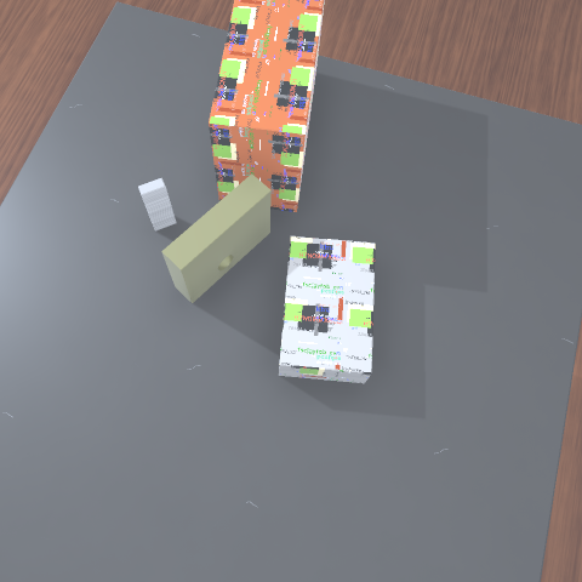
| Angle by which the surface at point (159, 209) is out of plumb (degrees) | 0° |
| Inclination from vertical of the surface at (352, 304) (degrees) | 90° |
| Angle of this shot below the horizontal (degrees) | 69° |
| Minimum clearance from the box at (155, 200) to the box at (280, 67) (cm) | 5 centimeters |
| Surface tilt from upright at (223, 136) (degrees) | 0° |
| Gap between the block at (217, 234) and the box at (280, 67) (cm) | 1 centimeter |
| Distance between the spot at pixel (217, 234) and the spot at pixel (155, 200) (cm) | 8 centimeters |
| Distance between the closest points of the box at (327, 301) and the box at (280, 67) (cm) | 4 centimeters |
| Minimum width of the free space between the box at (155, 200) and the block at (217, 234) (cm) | 5 centimeters |
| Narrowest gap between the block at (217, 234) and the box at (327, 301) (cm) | 3 centimeters |
